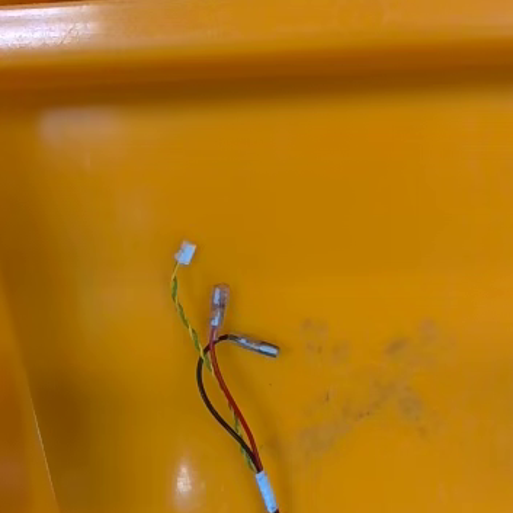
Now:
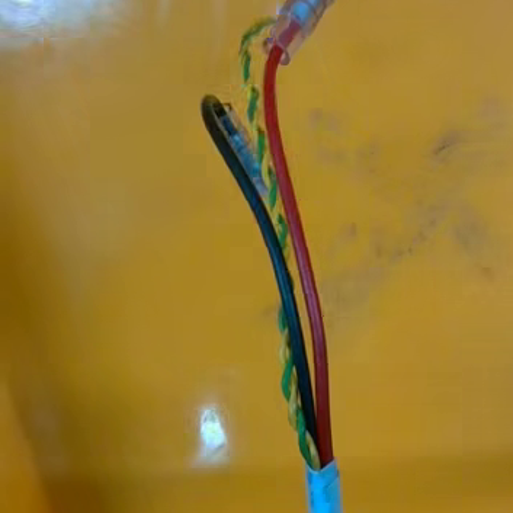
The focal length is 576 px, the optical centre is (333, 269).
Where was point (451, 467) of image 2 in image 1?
out of view
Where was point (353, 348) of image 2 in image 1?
[323, 479]
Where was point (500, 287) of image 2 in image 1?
[432, 442]
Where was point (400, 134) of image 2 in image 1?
[362, 338]
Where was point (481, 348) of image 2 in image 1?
[418, 483]
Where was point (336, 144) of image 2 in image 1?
[316, 342]
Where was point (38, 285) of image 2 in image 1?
[89, 424]
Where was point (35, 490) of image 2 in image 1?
out of view
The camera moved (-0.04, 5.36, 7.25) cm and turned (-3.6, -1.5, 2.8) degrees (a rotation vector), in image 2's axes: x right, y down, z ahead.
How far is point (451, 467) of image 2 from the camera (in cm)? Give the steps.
Same point in image 1: out of view, so can't triangulate
Estimated depth: about 21.8 cm
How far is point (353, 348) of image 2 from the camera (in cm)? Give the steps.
Same point in image 1: (323, 479)
Lens distortion: small
Without the rotation = (323, 479) rotated by (3.6, 1.5, -2.8) degrees = (347, 439)
Parallax in y = 439 - 348 = 91 px
Pixels from centre = 439 - 269 = 170 px
Depth = (focal length * move down - pixels from centre * move ahead) / parallax = (576 * 5.36 - 170 * 7.25) / 91 = (3087.36 - 1232.5) / 91 = 1854.86 / 91 = 20.4 cm
